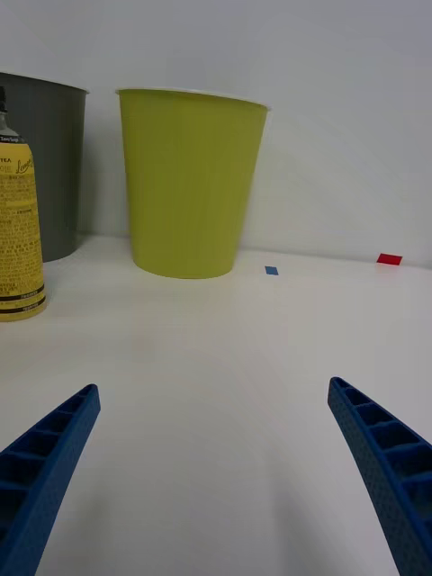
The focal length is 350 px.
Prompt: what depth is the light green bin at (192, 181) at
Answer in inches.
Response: 17.0 inches

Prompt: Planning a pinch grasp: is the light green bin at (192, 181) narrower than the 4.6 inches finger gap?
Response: no

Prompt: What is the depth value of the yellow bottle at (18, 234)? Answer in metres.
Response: 0.315 metres

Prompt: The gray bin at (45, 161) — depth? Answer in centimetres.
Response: 43.9 centimetres

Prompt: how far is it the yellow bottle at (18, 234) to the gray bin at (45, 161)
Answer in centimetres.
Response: 17.0 centimetres

